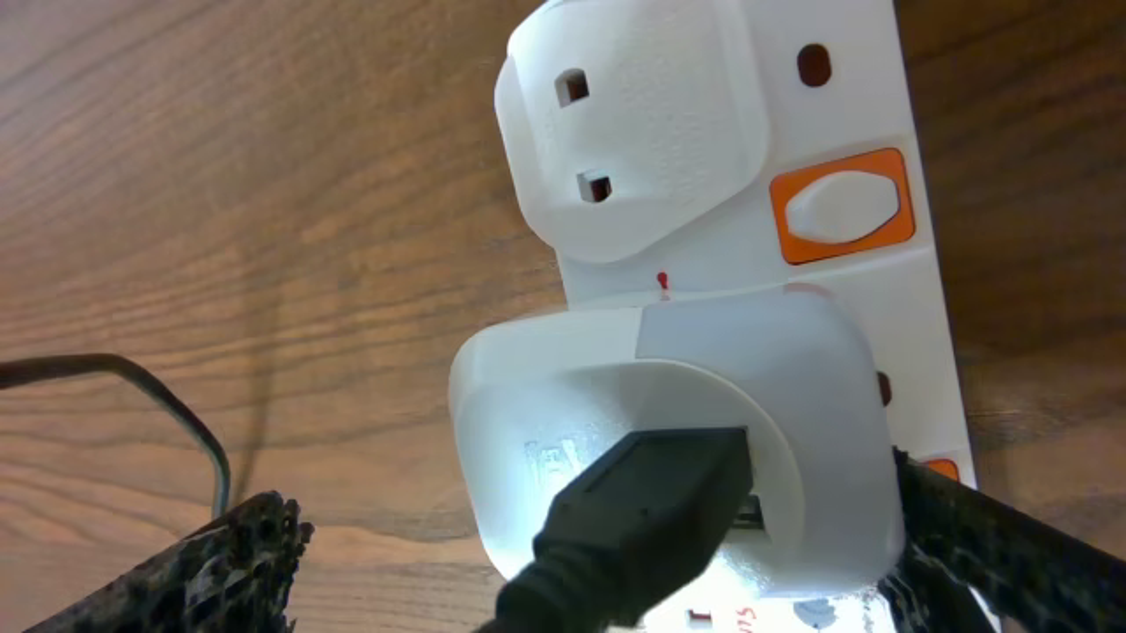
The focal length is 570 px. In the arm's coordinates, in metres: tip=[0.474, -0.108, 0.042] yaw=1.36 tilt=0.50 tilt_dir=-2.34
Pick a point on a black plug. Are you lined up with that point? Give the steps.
Black plug: pixel (643, 516)
Spot straight below the gripper: (556, 523)
Gap right in the picture ≈ 0.024 m
Gap up in the picture ≈ 0.023 m
Picture right, in the arm's axes = (cos(yaw), sin(yaw)) = (cos(1.36), sin(1.36)) = (0.209, 0.978)
Picture up, in the arm's axes = (-sin(yaw), cos(yaw)) = (-0.978, 0.209)
Move = gap right × picture right + gap up × picture up = 0.024 × (0.209, 0.978) + 0.023 × (-0.978, 0.209) = (-0.017, 0.028) m
New position = tip + move = (0.474, -0.108) + (-0.017, 0.028) = (0.457, -0.080) m
Distance to move = √((-0.017)² + 0.028²) = 0.033 m
Lined up (within 0.02 m)? 0.033 ≥ 0.02, so no
